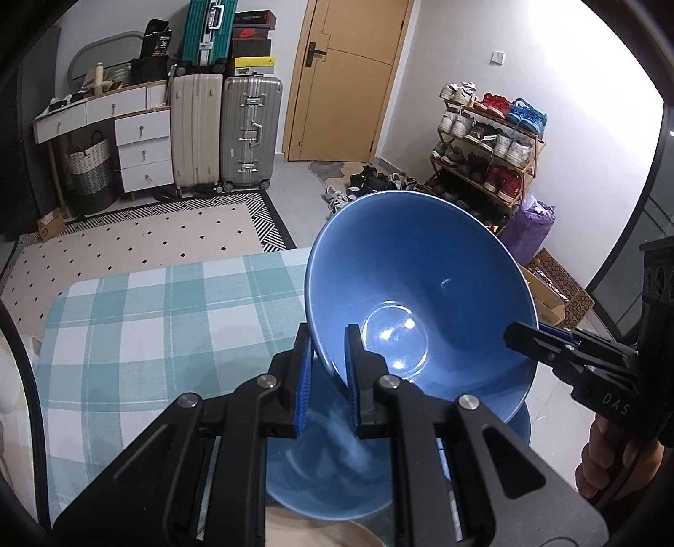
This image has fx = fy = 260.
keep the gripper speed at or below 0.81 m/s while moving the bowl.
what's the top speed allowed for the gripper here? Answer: 0.81 m/s
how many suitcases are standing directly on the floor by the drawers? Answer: two suitcases
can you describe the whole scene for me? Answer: it's a room with a table covered in a teal and white checked cloth, where a black gripper holds a blue bowl above another blue one. behind the table there's a patterned rug, suitcases, a white set of drawers and a wooden door. on the right, a rack full of shoes stands against a white wall.
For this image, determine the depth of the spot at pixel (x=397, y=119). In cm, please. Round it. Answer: 264 cm.
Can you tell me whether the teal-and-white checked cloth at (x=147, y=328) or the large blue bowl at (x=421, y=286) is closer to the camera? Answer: The large blue bowl.
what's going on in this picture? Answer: a black gripper is holding a shiny blue bowl over a table with a checked cloth, with another blue bowl below it.
